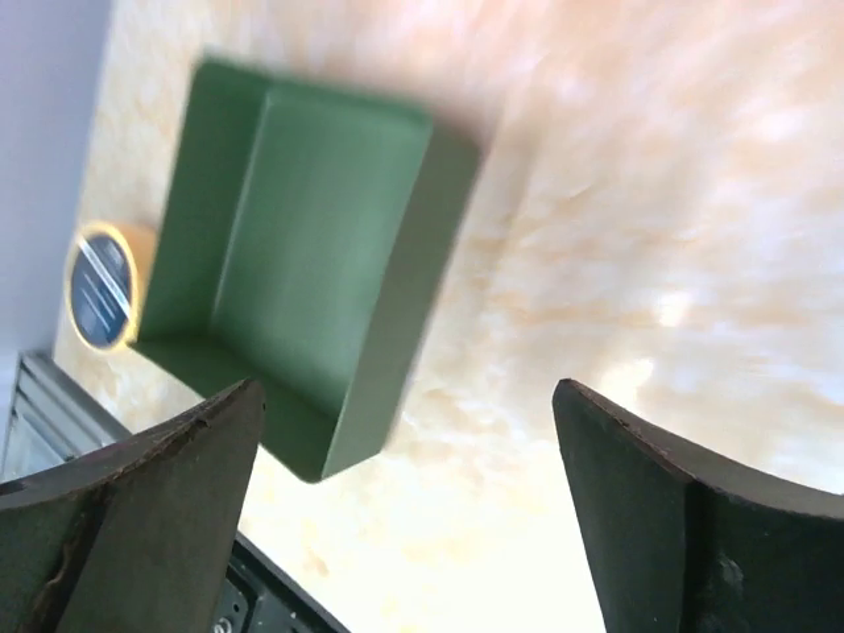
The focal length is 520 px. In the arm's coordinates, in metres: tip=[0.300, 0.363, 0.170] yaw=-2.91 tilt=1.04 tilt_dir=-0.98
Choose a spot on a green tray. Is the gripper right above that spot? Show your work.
Green tray: pixel (303, 265)
Going straight down, the gripper lands at: (548, 375)
Gap right in the picture ≈ -0.165 m
Gap up in the picture ≈ 0.071 m
Picture right, in the arm's axes = (cos(yaw), sin(yaw)) = (cos(-2.91), sin(-2.91)) = (-0.973, -0.230)
Picture up, in the arm's axes = (-sin(yaw), cos(yaw)) = (0.230, -0.973)
Move = gap right × picture right + gap up × picture up = -0.165 × (-0.973, -0.230) + 0.071 × (0.230, -0.973) = (0.177, -0.031) m
New position = tip + move = (0.300, 0.363) + (0.177, -0.031) = (0.477, 0.332) m
Distance to move = √(0.177² + (-0.031)²) = 0.180 m
Lined up (within 0.02 m)? 0.180 ≥ 0.02, so no
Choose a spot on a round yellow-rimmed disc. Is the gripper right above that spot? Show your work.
Round yellow-rimmed disc: pixel (103, 284)
Going straight down, the gripper lands at: (548, 375)
Gap right in the picture ≈ -0.343 m
Gap up in the picture ≈ 0.066 m
Picture right, in the arm's axes = (cos(yaw), sin(yaw)) = (cos(-2.91), sin(-2.91)) = (-0.973, -0.230)
Picture up, in the arm's axes = (-sin(yaw), cos(yaw)) = (0.230, -0.973)
Move = gap right × picture right + gap up × picture up = -0.343 × (-0.973, -0.230) + 0.066 × (0.230, -0.973) = (0.349, 0.015) m
New position = tip + move = (0.300, 0.363) + (0.349, 0.015) = (0.649, 0.378) m
Distance to move = √(0.349² + 0.015²) = 0.349 m
Lined up (within 0.02 m)? 0.349 ≥ 0.02, so no
